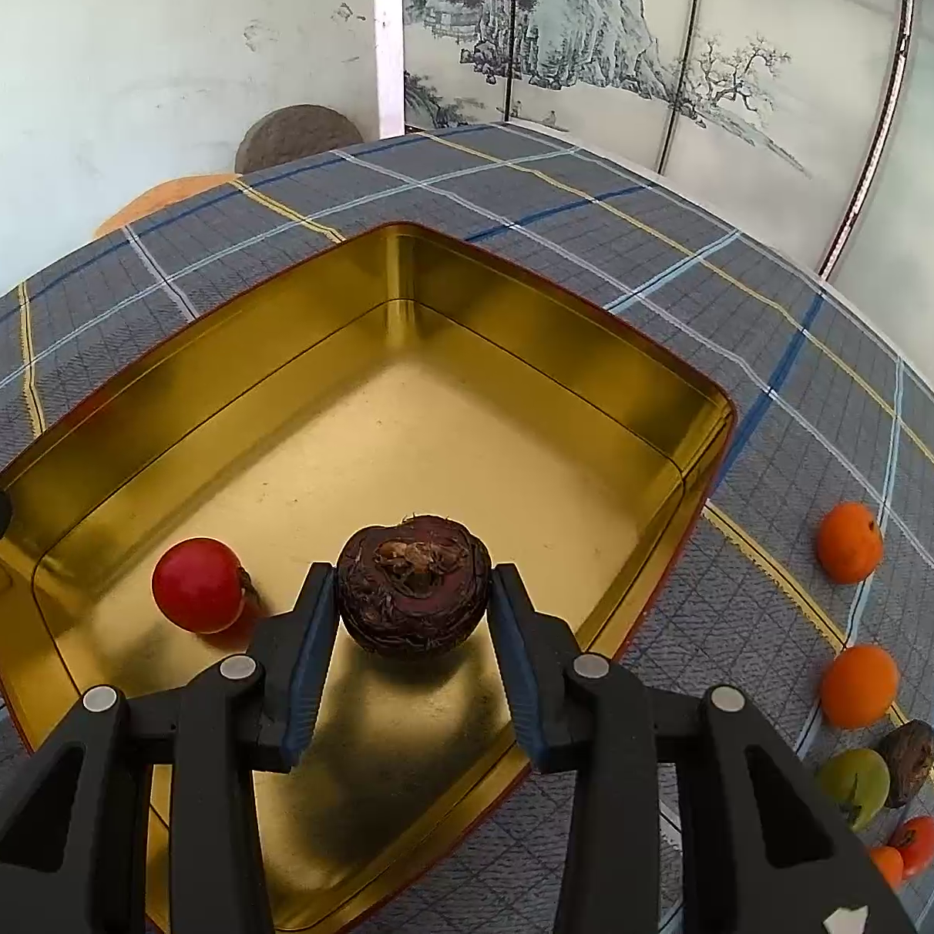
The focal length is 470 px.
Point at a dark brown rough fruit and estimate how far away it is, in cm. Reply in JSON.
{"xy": [413, 584], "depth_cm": 10.4}
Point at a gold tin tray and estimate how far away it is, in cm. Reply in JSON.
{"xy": [384, 334], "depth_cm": 22.7}
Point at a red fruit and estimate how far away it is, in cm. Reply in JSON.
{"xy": [197, 584], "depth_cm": 12.8}
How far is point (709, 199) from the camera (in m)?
0.71
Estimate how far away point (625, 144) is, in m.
0.85
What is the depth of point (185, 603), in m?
0.13
